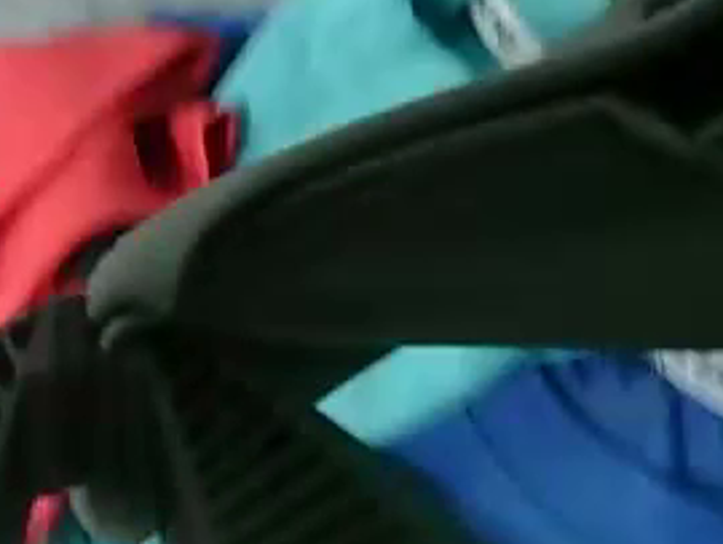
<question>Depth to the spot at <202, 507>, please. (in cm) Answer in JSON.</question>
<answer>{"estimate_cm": 10.1}</answer>
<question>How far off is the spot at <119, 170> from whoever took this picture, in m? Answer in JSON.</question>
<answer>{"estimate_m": 0.304}</answer>
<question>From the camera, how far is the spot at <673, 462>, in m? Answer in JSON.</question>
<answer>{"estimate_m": 0.245}</answer>
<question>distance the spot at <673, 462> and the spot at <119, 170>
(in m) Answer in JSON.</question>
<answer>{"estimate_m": 0.145}</answer>
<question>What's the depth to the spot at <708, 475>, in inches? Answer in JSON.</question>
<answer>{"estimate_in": 9.5}</answer>
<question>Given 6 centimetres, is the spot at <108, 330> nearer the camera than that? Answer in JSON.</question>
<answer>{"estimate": false}</answer>
